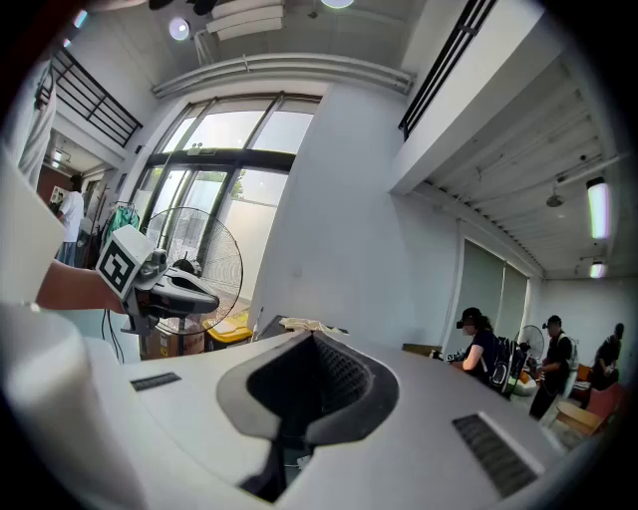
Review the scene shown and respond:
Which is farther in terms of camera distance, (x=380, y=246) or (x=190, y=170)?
(x=190, y=170)

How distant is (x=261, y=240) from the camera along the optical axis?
5.696ft

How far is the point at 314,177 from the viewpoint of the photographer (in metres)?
1.530

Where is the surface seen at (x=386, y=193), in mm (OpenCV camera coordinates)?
(778, -702, 1551)

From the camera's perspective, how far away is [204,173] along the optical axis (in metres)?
1.761

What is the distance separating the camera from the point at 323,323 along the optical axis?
141.7 centimetres

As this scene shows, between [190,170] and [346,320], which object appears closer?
[346,320]

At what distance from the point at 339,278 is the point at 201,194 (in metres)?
2.152

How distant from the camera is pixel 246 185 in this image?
179.9 centimetres

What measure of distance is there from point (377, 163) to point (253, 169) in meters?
1.609

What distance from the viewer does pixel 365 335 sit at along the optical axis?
1.422 metres

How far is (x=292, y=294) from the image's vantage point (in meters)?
1.430

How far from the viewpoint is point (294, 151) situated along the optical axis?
1815mm

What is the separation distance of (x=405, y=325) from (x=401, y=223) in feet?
3.702

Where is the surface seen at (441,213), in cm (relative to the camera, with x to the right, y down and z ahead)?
(157.2, -53.6, 157.1)

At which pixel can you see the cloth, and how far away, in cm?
[304,325], 93.2 cm

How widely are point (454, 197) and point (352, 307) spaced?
186.3 centimetres

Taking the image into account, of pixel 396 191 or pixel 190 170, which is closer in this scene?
pixel 396 191
